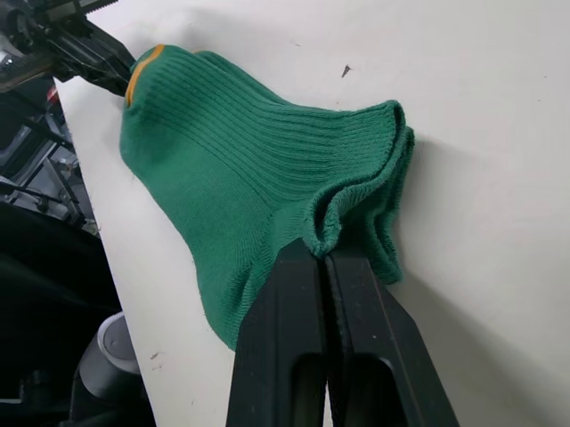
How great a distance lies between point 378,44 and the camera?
0.501 feet

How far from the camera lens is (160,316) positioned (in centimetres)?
15.7

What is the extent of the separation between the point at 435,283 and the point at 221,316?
0.243 ft

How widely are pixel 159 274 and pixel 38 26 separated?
0.599 ft

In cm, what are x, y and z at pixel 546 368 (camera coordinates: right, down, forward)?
(6.4, 3.9, 8.4)

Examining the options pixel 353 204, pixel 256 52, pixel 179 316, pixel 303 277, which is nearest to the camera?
pixel 303 277

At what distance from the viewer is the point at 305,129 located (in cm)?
13.7

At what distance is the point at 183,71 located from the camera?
0.188 metres

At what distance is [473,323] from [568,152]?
0.055 meters

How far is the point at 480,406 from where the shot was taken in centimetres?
8.8

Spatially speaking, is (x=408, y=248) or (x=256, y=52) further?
(x=256, y=52)

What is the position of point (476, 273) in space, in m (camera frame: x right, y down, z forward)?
(0.055, 0.018, 0.099)

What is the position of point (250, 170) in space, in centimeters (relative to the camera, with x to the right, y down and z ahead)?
(-1.5, -1.8, 15.3)

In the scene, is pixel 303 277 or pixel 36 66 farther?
pixel 36 66

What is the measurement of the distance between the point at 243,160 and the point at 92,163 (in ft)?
0.537

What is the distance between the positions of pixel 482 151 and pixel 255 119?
0.314 ft

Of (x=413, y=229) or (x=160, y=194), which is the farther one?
(x=160, y=194)

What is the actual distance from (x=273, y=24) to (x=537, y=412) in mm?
215

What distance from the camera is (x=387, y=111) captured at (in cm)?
11.7

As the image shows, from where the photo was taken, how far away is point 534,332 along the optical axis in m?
0.088

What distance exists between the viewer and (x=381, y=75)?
14.3 centimetres

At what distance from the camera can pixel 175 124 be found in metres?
0.192

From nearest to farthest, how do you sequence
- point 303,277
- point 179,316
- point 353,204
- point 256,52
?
point 303,277 < point 353,204 < point 179,316 < point 256,52
